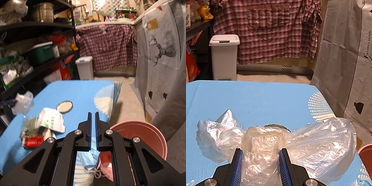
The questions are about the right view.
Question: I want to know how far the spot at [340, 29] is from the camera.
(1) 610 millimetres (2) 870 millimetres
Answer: (2) 870 millimetres

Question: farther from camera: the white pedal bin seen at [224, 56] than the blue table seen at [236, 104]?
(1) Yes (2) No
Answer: (1) Yes

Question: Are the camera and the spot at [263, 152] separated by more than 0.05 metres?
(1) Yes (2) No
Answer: (1) Yes

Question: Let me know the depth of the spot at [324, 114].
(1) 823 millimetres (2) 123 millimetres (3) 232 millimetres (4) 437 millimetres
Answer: (4) 437 millimetres

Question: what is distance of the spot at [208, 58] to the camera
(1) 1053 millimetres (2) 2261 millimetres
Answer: (1) 1053 millimetres

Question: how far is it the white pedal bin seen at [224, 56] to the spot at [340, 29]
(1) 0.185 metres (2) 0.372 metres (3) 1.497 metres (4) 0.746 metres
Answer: (4) 0.746 metres

